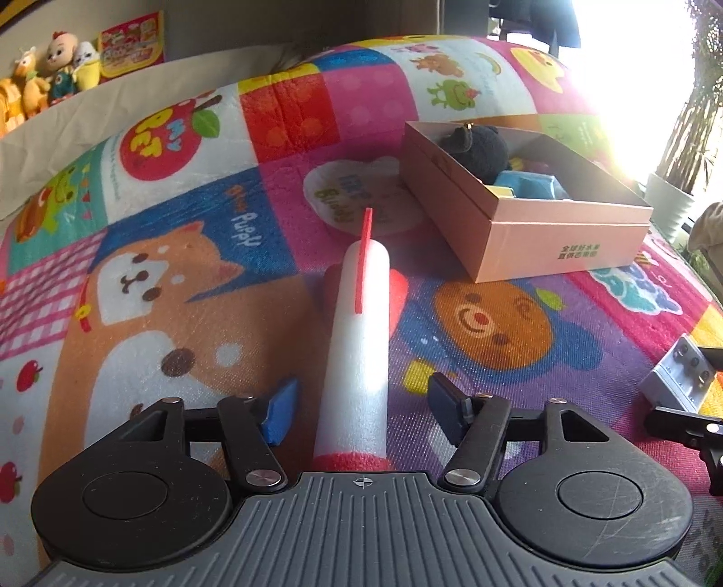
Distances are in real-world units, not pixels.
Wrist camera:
The distance from pixel <548, 374> to pixel <424, 237> is 15.3 centimetres.
Of the two, pixel <483, 288> and pixel <319, 162>, the one nearest the camera is pixel <483, 288>.
Of the pair pixel <307, 480> and pixel <424, 237>, the one farther out is pixel <424, 237>.
Seen from the camera, pixel <548, 374> lies at a depth of 17.4 centimetres.
Pixel <367, 367> lies at roughly 13.5 centimetres from the camera.
The z-distance from the camera to pixel <475, 379> is 17.3 centimetres.
Between pixel <307, 480> and pixel <319, 162>, the distance is 35.4 centimetres.
